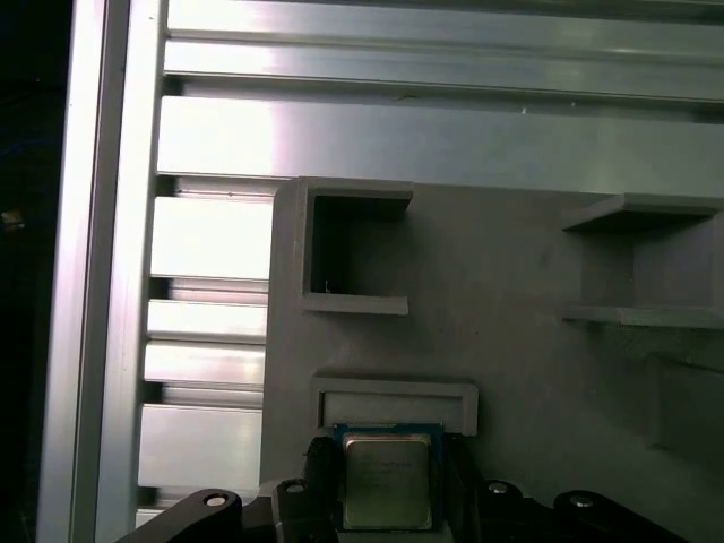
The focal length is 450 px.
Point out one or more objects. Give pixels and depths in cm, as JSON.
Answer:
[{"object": "cpu", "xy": [387, 480], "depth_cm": 14.0}]

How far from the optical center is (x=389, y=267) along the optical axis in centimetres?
16.6

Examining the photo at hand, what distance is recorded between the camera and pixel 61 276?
0.171m

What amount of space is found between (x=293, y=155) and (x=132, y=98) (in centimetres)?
6.8

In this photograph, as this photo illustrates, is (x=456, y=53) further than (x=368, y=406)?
Yes

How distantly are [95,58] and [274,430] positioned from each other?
0.160 meters

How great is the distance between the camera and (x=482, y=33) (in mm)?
177

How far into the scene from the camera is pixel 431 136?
17.4 cm

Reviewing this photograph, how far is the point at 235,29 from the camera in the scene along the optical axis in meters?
0.176

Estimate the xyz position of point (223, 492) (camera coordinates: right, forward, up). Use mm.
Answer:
(-33, 106, -51)

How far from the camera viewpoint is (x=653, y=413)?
0.536 feet

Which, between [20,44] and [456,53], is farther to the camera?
[20,44]

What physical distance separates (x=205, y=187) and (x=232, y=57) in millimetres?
53

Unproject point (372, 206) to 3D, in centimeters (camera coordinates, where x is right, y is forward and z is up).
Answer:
(0.3, 14.4, 2.3)

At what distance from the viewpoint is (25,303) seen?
3.330 feet

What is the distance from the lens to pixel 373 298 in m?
0.128

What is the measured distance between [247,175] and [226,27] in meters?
0.061
